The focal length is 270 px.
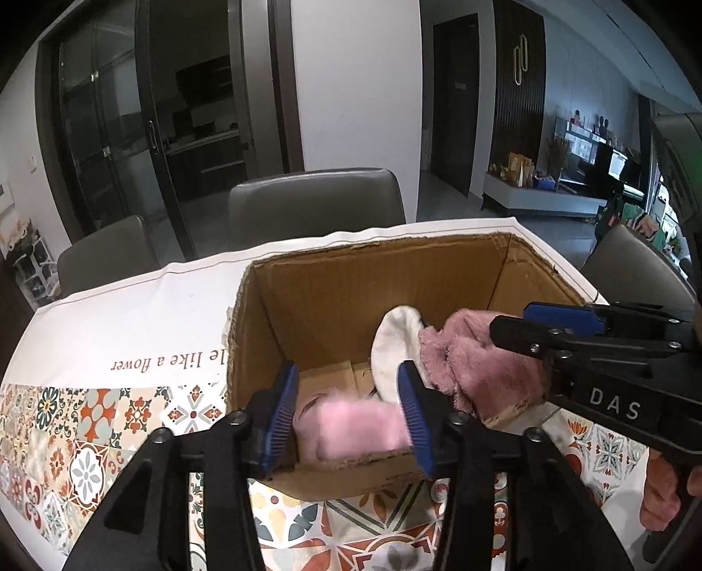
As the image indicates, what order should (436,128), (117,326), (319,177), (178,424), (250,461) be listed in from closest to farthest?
(250,461)
(178,424)
(117,326)
(319,177)
(436,128)

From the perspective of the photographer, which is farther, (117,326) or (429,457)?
(117,326)

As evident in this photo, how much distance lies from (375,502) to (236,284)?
367 millimetres

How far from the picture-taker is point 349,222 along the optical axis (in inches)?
20.95

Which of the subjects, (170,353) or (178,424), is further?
(170,353)

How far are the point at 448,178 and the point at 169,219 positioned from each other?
114.42 inches

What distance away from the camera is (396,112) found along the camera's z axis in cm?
103.3

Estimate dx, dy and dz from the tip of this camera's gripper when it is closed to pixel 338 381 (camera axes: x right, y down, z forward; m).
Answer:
(-0.010, 0.050, 0.137)

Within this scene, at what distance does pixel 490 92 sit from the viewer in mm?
1607

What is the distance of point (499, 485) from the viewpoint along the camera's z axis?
0.178 m

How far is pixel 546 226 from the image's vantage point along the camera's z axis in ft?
6.661

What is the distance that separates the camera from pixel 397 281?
22.1cm

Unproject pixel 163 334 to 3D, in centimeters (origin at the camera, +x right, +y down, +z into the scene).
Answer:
(-27.9, 5.5, 33.8)

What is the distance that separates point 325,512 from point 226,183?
10.772 feet

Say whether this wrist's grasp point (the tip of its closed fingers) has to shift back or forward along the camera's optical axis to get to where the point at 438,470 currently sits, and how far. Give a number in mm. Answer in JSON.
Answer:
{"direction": "back", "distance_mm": 66}

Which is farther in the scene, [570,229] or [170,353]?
[570,229]

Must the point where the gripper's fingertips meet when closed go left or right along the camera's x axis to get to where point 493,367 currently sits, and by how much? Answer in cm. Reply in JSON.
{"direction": "right", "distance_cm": 9.2}

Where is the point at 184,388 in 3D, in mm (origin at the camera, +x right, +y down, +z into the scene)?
(-198, 108, 273)

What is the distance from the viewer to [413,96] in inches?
38.80

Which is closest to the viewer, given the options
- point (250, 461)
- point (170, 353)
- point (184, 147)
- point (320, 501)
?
point (250, 461)

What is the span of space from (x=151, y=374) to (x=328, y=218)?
0.424 metres

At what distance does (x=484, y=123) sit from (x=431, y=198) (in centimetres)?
97.3

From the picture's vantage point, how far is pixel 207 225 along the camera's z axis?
7.276 ft

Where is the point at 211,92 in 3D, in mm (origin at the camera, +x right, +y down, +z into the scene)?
(-1630, -2459, 2201)

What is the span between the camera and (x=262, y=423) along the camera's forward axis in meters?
0.078

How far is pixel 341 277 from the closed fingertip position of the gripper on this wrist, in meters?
0.094

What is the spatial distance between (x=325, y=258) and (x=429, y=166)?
11.820 feet
